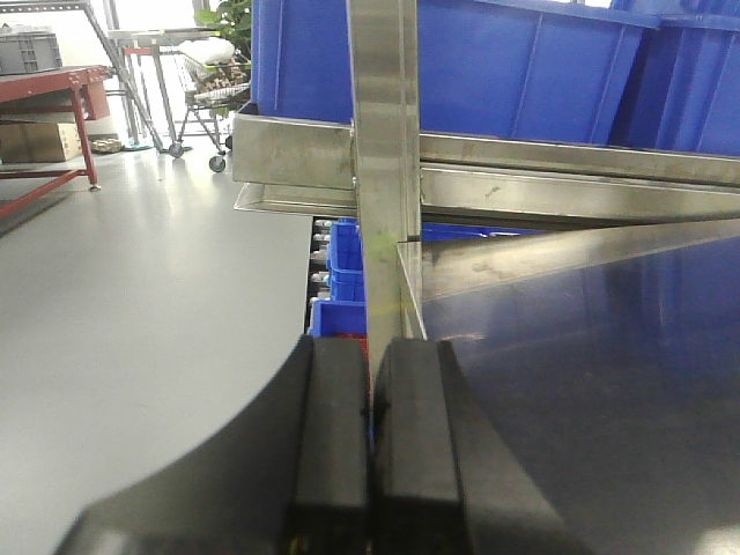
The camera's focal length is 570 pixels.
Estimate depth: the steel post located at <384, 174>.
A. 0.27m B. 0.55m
B. 0.55m
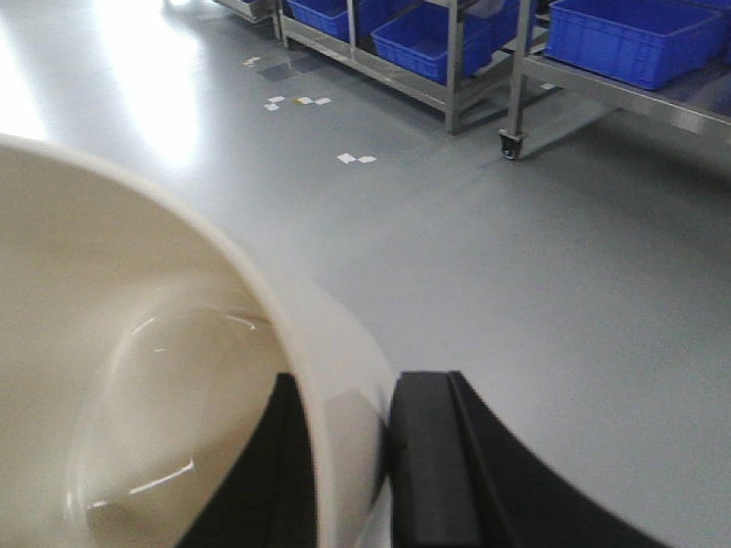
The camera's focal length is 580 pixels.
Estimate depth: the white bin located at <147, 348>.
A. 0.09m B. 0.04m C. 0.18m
C. 0.18m
